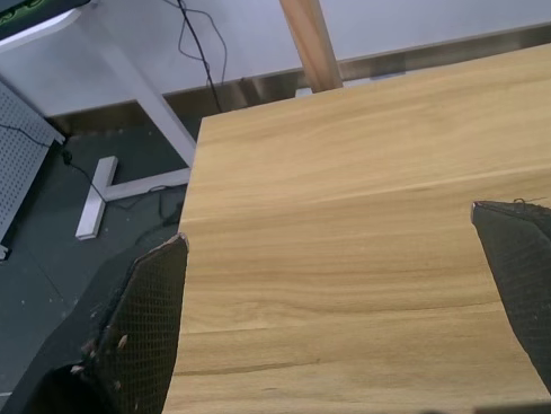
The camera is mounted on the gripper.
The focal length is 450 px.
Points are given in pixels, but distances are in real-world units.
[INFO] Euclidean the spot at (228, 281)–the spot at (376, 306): 92 millimeters
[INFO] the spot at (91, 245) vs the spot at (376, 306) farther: the spot at (91, 245)
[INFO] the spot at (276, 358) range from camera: 231 millimeters
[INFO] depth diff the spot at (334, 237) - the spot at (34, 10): -481 millimeters
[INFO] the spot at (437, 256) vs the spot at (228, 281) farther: the spot at (228, 281)
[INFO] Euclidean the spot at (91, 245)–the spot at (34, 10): 676 millimeters
